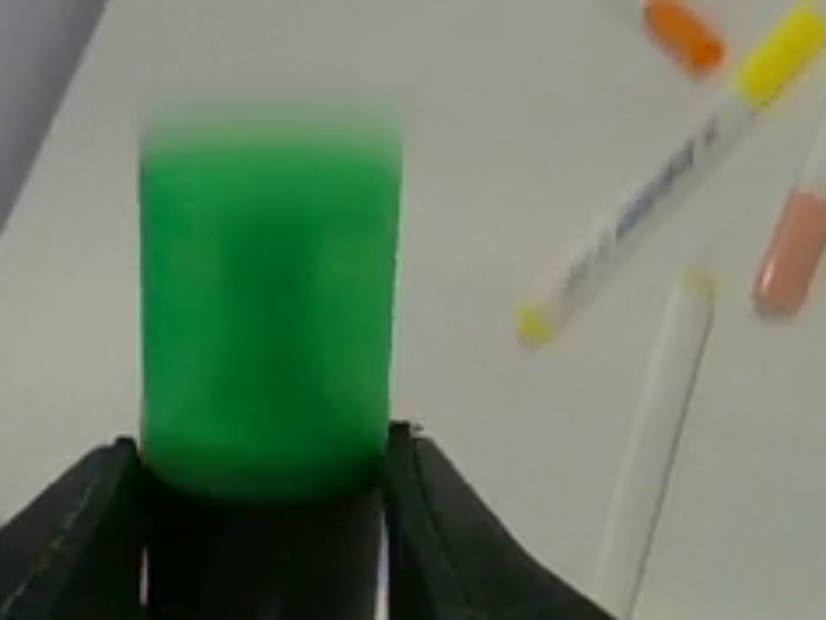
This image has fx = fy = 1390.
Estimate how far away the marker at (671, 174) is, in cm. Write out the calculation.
True span ≈ 12.0 cm
Opposite edges: (523, 336), (819, 14)
Apparent span = √((819 - 523)² + (336 - 14)²) = 437 px
Depth = focal length · true span / apparent span = 1390 · 12.0 / 437 = 38.2 cm
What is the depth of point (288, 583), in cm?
14.8
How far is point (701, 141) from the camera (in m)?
0.388
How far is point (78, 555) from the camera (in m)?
0.110
